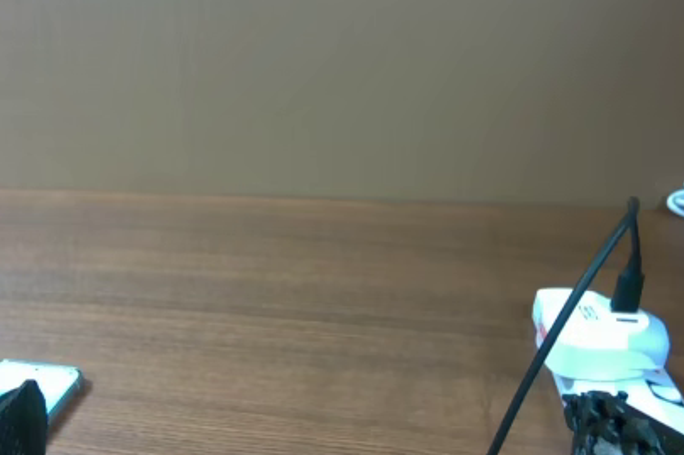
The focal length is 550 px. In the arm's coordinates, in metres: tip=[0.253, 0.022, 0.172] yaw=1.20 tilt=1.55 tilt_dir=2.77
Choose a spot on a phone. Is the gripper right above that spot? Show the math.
Phone: pixel (58, 378)
Where the gripper would land: below the picture
Offset right in the picture ≈ -0.169 m
Offset up in the picture ≈ 0.206 m
Picture right, in the arm's axes = (cos(yaw), sin(yaw)) = (cos(1.20), sin(1.20)) = (0.362, 0.932)
Picture up, in the arm's axes = (-sin(yaw), cos(yaw)) = (-0.932, 0.362)
Move = offset right × picture right + offset up × picture up = -0.169 × (0.362, 0.932) + 0.206 × (-0.932, 0.362) = (-0.253, -0.083) m
Target = tip + move = (0.253, 0.022) + (-0.253, -0.083) = (0.000, -0.061) m
Distance to move = √((-0.253)² + (-0.083)²) = 0.266 m
Lined up (within 0.02 m)? 0.266 ≥ 0.02, so no
